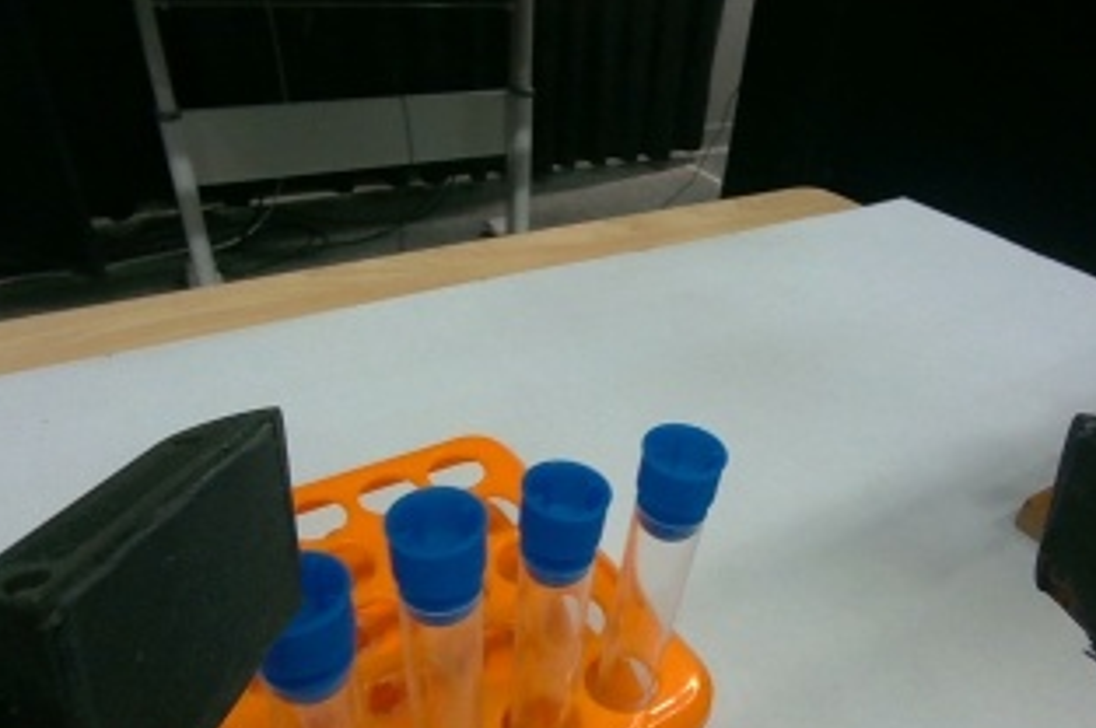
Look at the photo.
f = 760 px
[request] In Hebrew reading order, which of the blue screw cap at (439, 516) or the blue-capped tube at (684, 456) would be read last?
[reply] The blue screw cap.
[request] Starting at the blue-capped tube in the picture, which horizontal direction leads toward the blue screw cap at (439, 516), left or right?
[reply] Left.
